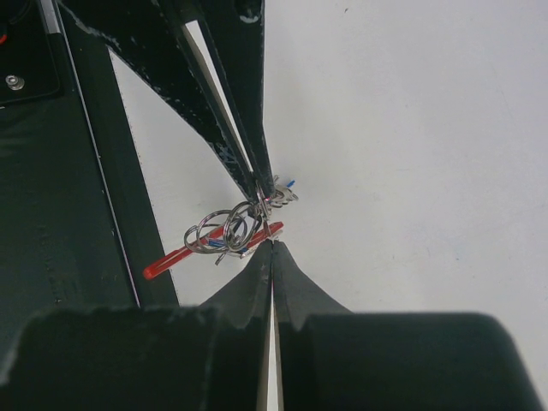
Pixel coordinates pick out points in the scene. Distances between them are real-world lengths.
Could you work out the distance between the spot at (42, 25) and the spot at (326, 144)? 30.1 centimetres
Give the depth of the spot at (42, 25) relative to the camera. 31.6 centimetres
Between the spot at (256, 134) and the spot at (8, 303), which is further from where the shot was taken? The spot at (8, 303)
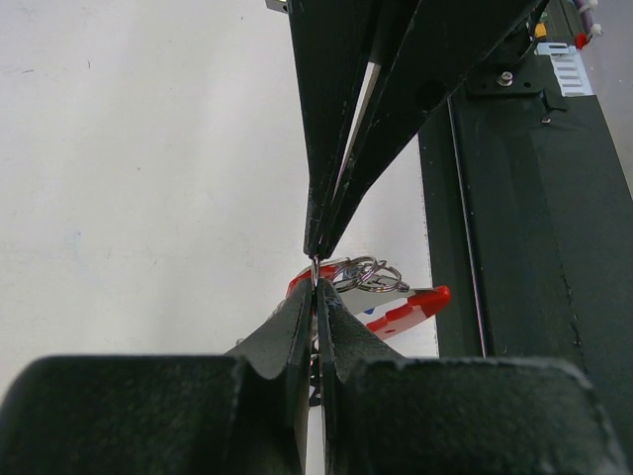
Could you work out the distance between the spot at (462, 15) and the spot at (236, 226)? 26.7 centimetres
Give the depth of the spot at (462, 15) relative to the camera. 8.2 centimetres
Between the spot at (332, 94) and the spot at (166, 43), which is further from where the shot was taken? The spot at (166, 43)
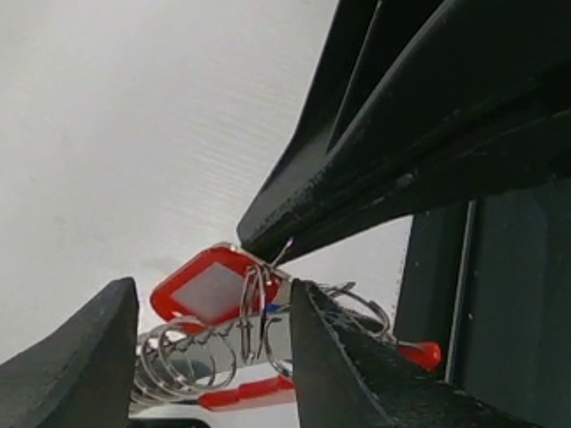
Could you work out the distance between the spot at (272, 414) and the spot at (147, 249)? 9.8 centimetres
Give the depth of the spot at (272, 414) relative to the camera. 31.4 centimetres
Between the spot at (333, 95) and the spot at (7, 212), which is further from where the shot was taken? The spot at (7, 212)
